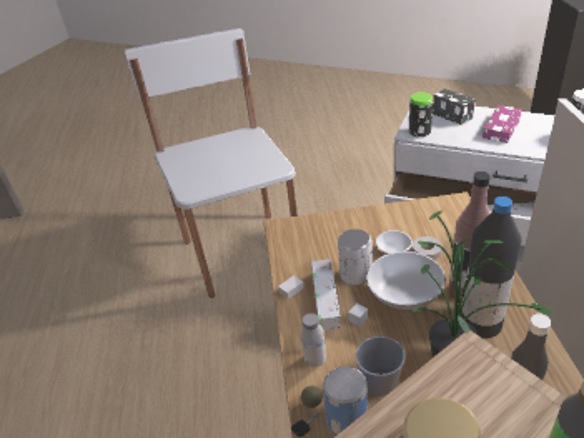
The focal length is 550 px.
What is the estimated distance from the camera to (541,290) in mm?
1567

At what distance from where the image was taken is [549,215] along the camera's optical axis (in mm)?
1467

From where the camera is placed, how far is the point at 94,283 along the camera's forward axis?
237.8 cm

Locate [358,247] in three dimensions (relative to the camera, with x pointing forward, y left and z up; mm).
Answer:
(1177, -146, -62)

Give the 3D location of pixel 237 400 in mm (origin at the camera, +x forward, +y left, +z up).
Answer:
(1829, 177, -604)

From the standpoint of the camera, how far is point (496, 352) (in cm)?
68.2

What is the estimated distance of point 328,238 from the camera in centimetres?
138.4

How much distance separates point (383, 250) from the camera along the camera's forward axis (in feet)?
4.23

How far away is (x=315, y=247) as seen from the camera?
4.473 feet

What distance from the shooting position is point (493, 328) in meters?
1.06

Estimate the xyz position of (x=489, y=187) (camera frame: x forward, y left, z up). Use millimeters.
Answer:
(2016, -745, 118)

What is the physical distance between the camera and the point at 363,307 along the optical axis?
114.5 cm

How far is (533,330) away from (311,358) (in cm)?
42.7
